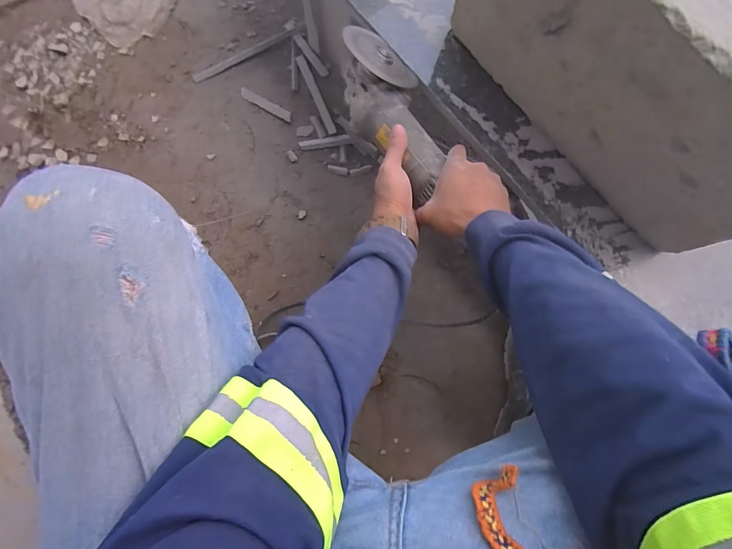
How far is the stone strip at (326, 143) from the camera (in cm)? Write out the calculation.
Edge pixels: (299, 146), (353, 138)
Actual size: about 10.8 cm
Size in the image = sqrt((353 - 299)^2 + (146 - 138)^2) = 55 px
Focal length: about 370 px
Distance from the camera = focal length * actual size / size in the image = 370 * 10.8 / 55 = 72.7 cm
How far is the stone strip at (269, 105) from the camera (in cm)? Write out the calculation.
Edge pixels: (240, 91), (291, 118)
Actual size: about 11.5 cm
Size in the image = sqrt((291 - 240)^2 + (118 - 91)^2) = 58 px
Distance from the camera = focal length * actual size / size in the image = 370 * 11.5 / 58 = 73.4 cm
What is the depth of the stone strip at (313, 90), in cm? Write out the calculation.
Edge pixels: (298, 55), (333, 134)
Actual size: about 17.2 cm
Size in the image = sqrt((333 - 298)^2 + (134 - 55)^2) = 86 px
Distance from the camera = focal length * actual size / size in the image = 370 * 17.2 / 86 = 74.0 cm
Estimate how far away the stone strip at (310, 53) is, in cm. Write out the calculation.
Edge pixels: (295, 35), (326, 76)
Actual size: about 10.6 cm
Size in the image = sqrt((326 - 295)^2 + (76 - 35)^2) = 51 px
Distance from the camera = focal length * actual size / size in the image = 370 * 10.6 / 51 = 76.9 cm
